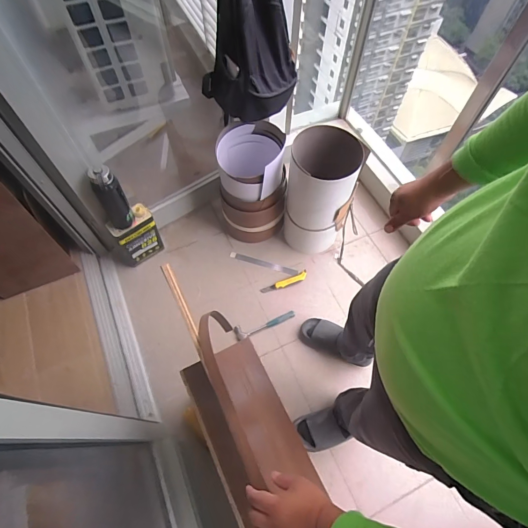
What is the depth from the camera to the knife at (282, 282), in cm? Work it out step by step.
Opposite edges: (260, 292), (306, 272)
True size across the view: about 21.5 cm
Size in the image = sqrt((306 - 260)^2 + (292 - 272)^2) = 50 px
Focal length: about 330 px
Distance from the camera = focal length * true size / size in the image = 330 * 21.5 / 50 = 141.9 cm
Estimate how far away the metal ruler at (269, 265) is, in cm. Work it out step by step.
Opposite edges: (230, 254), (298, 274)
True size across the view: about 31.9 cm
Size in the image = sqrt((298 - 230)^2 + (274 - 254)^2) = 71 px
Distance from the camera = focal length * true size / size in the image = 330 * 31.9 / 71 = 148.3 cm
